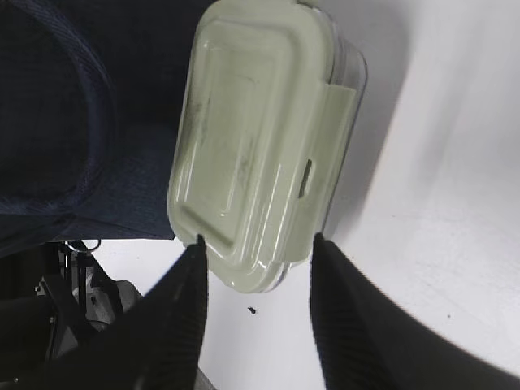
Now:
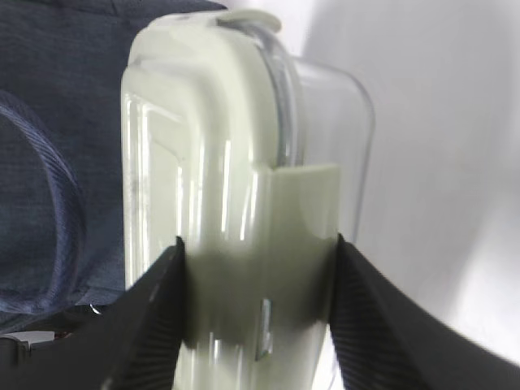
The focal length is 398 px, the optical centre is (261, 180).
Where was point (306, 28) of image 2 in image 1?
out of view
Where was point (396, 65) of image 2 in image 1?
out of view
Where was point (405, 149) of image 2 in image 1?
[415, 62]
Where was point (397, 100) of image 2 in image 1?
[408, 22]
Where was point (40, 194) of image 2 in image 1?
[49, 106]
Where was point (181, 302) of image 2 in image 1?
on the gripper
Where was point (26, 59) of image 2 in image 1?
out of view
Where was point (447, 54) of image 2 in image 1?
out of view
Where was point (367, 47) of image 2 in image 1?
out of view
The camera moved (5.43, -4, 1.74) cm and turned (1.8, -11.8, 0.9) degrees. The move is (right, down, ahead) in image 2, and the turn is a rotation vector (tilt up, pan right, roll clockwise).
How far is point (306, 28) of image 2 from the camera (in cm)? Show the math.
In image 1: out of view, so can't triangulate
Estimated depth ≈ 21.5 cm
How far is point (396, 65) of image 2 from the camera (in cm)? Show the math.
In image 1: out of view, so can't triangulate
Estimated depth ≈ 16.4 cm
